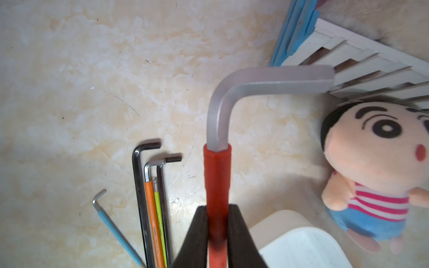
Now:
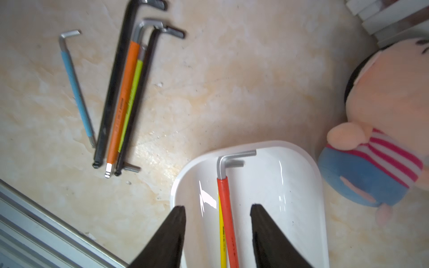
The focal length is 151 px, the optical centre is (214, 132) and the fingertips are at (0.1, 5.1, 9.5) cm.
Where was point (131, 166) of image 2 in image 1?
out of view
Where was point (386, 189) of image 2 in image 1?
[387, 229]
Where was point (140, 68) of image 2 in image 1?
[158, 197]
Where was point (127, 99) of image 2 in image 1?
[157, 224]
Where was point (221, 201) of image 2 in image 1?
out of view
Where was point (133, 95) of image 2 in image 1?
[160, 219]
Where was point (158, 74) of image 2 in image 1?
[172, 193]
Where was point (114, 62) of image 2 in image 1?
[137, 200]
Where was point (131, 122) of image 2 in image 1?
[167, 241]
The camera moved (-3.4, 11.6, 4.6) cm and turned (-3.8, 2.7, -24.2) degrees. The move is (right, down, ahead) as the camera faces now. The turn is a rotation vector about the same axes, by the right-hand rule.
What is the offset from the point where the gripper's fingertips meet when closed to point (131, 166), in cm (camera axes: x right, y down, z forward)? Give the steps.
In image 1: out of view, so can't triangulate
Estimated depth: about 22.3 cm
Right of the camera: about -12.3 cm
Down from the camera: about 4.6 cm
Offset = (right, down, depth) - fingertips = (-12.3, 4.6, 22.3) - (0.1, 5.1, 9.5) = (-12.4, -0.5, 12.8) cm
Would closing now pinch that exact spot? no
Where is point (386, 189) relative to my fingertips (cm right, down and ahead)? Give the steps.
In image 1: (387, 229)
Lens distortion: small
With the camera's turn undone = (387, 229) rotated by (3.8, -2.7, 24.2) degrees = (317, 266)
Parallax in y = 266 - 189 = 77 px
Pixels from centre = 266 - 132 = 134 px
Depth = (focal length * move down - pixels from centre * move ahead) / parallax = (151 * 11.6 - 134 * 4.6) / 77 = (1751.6 - 616.4) / 77 = 1135.2 / 77 = 14.7 cm
Right of the camera: about 16.9 cm
Down from the camera: about 5.2 cm
Offset = (right, down, depth) - fingertips = (16.9, 5.2, 14.7) - (0.1, 5.1, 9.5) = (16.8, 0.1, 5.2) cm
Would closing now pinch that exact spot? no
